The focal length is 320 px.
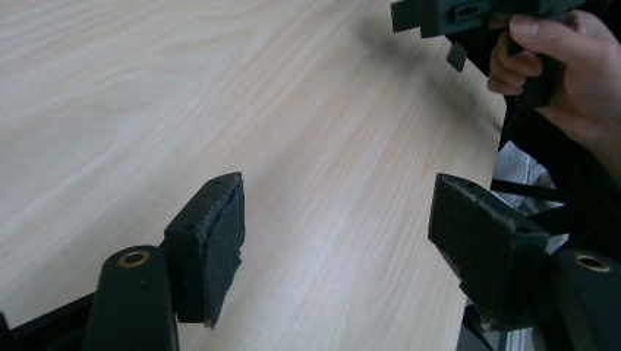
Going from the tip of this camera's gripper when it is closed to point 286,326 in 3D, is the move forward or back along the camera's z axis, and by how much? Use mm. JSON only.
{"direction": "forward", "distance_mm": 45}

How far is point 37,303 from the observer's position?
120 millimetres

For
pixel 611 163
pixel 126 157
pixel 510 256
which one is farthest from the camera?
pixel 611 163

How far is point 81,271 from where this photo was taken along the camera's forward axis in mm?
130

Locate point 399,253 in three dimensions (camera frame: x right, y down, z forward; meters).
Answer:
(0.058, 0.052, 0.210)

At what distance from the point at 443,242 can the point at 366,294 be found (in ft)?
0.35

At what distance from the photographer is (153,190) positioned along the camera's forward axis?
0.15 metres

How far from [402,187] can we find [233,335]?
0.15 metres

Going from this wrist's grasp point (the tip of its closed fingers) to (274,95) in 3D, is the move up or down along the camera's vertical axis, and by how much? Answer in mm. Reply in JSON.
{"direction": "up", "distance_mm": 62}

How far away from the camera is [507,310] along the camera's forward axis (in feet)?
0.23

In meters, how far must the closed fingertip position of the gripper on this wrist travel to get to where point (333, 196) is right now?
0.09

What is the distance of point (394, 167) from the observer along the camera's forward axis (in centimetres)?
24.1

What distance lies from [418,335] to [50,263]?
0.628 ft

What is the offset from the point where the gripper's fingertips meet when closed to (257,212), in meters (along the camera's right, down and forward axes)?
(-0.039, 0.013, 0.062)

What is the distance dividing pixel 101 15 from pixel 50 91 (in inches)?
2.30

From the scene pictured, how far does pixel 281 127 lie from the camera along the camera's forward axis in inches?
8.15

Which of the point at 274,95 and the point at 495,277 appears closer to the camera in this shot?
the point at 495,277

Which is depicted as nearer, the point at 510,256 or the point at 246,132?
the point at 510,256

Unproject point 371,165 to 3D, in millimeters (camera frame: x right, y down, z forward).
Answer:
(44, -7, 230)

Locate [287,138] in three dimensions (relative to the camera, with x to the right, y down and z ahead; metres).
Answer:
(-0.015, -0.024, 0.206)

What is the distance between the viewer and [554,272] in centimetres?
6.2

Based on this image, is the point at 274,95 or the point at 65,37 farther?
the point at 274,95

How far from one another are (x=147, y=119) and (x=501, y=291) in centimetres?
17.2

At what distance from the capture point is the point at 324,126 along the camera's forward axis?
22.5 cm

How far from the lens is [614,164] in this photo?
0.28 m

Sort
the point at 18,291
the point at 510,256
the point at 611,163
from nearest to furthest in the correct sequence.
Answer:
the point at 510,256 → the point at 18,291 → the point at 611,163

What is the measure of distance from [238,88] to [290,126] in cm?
4.1
